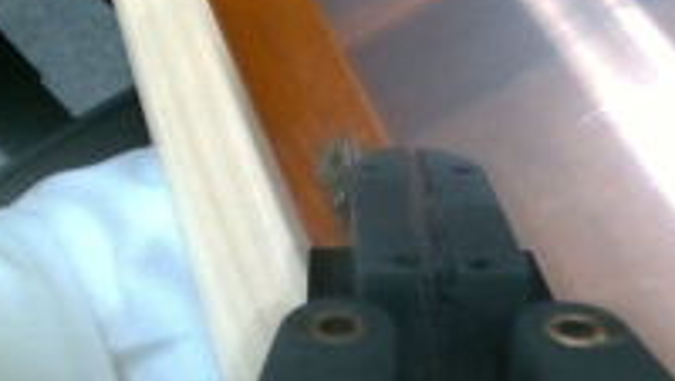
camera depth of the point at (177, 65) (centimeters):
26.0
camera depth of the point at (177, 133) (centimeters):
24.9
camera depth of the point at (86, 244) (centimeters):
32.0
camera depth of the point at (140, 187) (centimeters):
33.6
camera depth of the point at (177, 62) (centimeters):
26.1
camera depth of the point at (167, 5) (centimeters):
27.4
